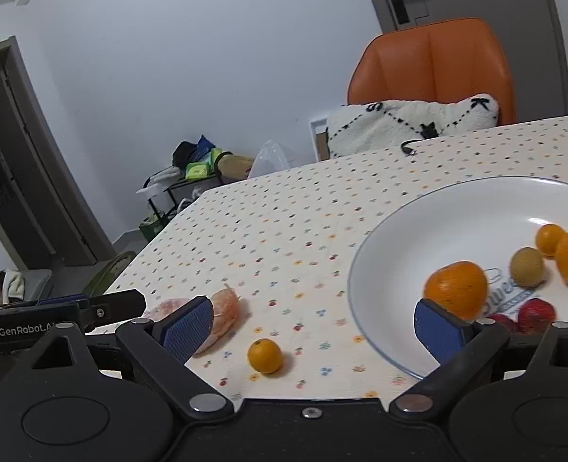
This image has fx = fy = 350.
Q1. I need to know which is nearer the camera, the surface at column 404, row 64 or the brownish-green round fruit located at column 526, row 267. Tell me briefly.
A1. Should be the brownish-green round fruit located at column 526, row 267.

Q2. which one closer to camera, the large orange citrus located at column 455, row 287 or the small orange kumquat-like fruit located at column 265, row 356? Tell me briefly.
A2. Going with the large orange citrus.

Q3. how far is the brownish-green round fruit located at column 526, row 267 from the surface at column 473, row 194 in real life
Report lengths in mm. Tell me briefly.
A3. Roughly 98 mm in a straight line.

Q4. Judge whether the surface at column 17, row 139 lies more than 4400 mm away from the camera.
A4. No.

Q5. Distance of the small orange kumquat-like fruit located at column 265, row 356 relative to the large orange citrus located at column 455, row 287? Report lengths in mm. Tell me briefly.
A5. The distance is about 133 mm.

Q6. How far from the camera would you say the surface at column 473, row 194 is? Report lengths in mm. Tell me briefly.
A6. Approximately 269 mm.

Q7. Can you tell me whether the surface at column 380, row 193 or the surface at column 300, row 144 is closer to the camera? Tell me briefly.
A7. The surface at column 380, row 193 is in front.

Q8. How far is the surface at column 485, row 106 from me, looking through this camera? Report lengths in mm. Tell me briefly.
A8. Looks like 661 mm.

